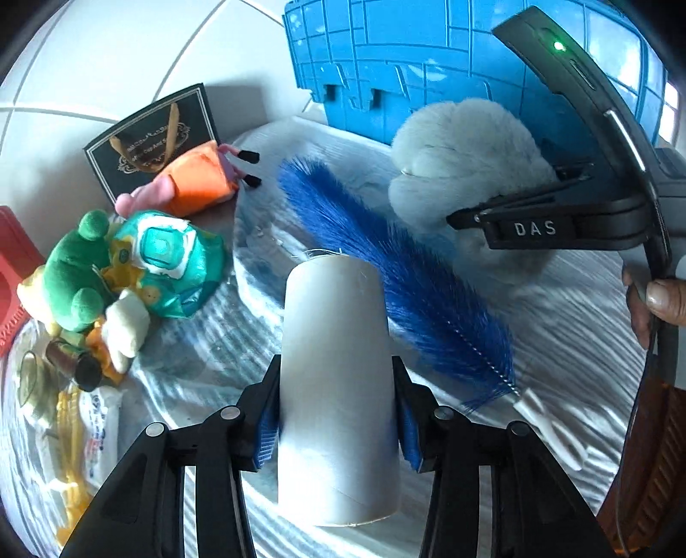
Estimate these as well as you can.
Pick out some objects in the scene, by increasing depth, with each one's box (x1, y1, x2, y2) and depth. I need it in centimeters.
1. blue feather duster: [280, 160, 516, 410], 19.1 cm
2. orange plush toy: [115, 140, 261, 218], 27.8 cm
3. black paper bag: [84, 84, 219, 204], 38.6 cm

